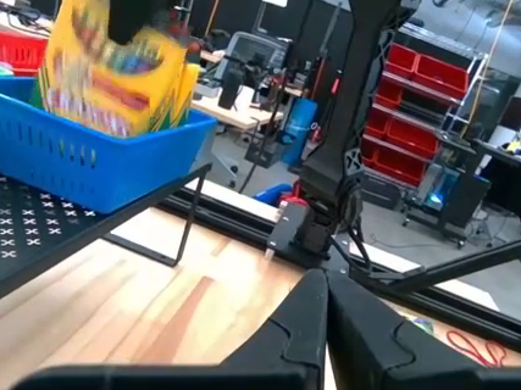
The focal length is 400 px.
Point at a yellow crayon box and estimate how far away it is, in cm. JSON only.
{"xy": [109, 84], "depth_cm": 26.5}
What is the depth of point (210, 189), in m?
0.695
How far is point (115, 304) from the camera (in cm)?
38.5
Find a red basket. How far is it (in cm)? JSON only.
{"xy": [406, 135], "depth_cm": 396.5}
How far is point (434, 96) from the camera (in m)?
3.836
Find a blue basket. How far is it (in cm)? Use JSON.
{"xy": [98, 170], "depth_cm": 23.6}
